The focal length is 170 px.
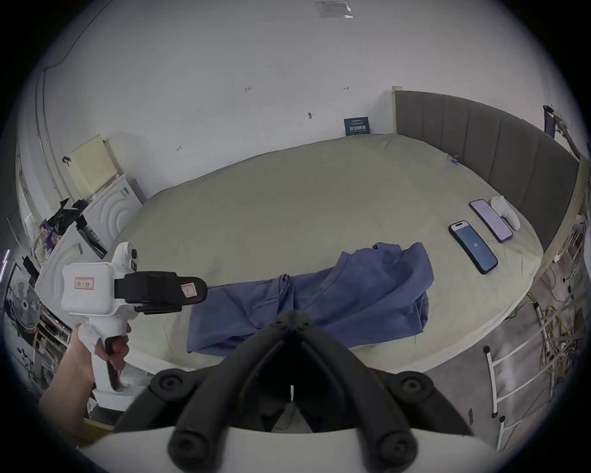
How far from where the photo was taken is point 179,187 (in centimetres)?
107.5

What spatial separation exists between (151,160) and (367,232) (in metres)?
1.64

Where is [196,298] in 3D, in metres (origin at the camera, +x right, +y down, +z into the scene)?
(-0.125, 0.079, 0.191)

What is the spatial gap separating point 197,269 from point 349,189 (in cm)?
49.2

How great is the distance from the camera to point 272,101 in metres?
0.88

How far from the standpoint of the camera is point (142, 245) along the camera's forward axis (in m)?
0.60

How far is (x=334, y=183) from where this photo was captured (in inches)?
21.92

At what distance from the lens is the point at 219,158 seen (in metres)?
1.11

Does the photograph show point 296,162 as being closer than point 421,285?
No

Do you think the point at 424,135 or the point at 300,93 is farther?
the point at 300,93

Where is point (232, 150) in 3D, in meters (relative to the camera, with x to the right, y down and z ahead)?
(-0.440, -0.606, 1.077)

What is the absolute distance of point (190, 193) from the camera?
2.912ft

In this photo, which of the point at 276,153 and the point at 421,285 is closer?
the point at 421,285

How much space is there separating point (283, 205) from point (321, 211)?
12.5 centimetres

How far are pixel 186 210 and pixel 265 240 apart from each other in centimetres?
54.0

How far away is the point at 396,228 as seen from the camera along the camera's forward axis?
36.1cm

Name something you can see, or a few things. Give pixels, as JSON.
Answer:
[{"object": "whole garment", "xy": [322, 300]}]

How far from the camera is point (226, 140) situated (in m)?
1.03
